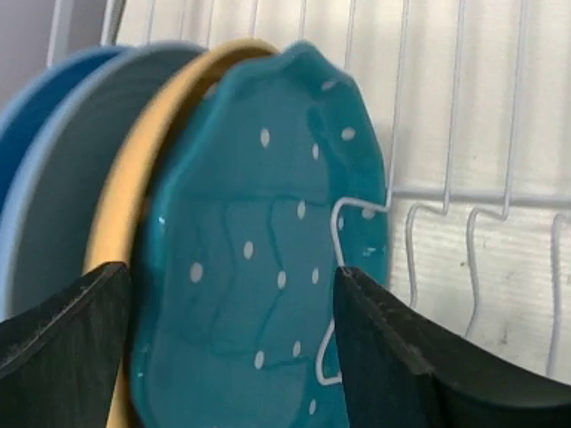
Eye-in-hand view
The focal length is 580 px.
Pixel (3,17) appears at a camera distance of three hundred sixty-five millimetres.
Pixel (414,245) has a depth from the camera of three hundred thirty-one millimetres.
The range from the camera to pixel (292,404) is two hundred fifty millimetres.
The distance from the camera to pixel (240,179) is one hundred ninety-four millimetres.
